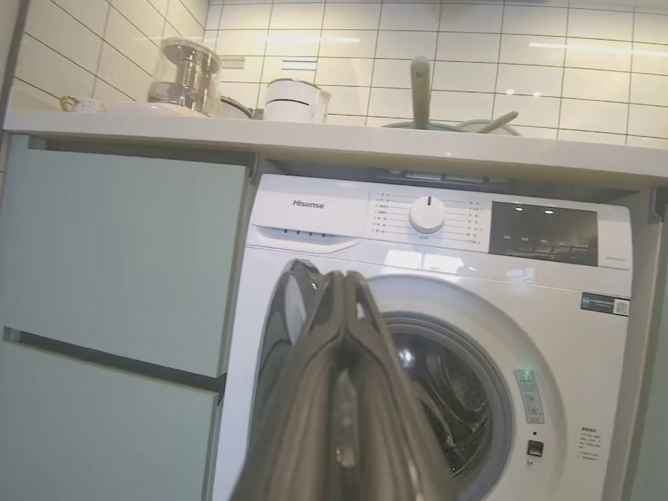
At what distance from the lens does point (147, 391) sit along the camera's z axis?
0.603 m

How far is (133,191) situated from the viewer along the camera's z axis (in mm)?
600

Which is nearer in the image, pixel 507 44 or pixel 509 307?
pixel 509 307

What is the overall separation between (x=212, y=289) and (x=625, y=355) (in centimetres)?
61.7

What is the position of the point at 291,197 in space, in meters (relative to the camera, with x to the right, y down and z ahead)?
(-0.066, -0.083, 0.541)

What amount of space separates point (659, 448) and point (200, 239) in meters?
0.738

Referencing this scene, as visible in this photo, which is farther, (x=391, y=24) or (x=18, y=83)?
(x=391, y=24)

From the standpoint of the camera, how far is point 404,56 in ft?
3.110

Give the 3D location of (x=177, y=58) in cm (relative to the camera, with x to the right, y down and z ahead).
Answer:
(-30.0, -37.0, 65.8)

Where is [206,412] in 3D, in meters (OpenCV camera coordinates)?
(-0.208, 0.266, 0.578)

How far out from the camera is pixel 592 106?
898 mm

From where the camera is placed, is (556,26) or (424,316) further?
(556,26)

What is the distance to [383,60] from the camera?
0.956 meters

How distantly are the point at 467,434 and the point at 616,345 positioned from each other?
0.241m

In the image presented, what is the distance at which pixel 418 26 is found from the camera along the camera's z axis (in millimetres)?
934

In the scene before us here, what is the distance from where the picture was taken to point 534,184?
486 millimetres

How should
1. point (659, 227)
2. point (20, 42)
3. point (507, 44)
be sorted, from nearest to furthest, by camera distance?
point (659, 227) < point (20, 42) < point (507, 44)

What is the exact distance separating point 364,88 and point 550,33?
54.8 centimetres

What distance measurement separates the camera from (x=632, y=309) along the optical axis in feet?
1.485

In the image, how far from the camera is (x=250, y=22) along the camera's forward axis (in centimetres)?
104.2

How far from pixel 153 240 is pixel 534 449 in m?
0.676

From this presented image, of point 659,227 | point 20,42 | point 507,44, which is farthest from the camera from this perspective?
point 507,44

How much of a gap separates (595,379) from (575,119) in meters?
0.782
